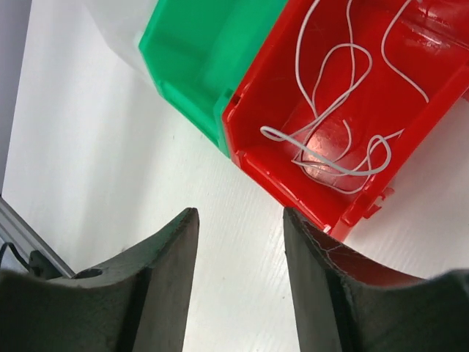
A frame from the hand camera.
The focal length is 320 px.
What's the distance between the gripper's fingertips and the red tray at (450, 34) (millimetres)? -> Approximately 191 millimetres.
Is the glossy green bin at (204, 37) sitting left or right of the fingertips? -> Left.
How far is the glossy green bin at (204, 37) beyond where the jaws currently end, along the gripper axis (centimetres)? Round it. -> 23 centimetres.
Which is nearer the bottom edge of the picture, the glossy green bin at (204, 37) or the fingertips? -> The fingertips.
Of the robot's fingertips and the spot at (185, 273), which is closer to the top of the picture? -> The robot's fingertips.
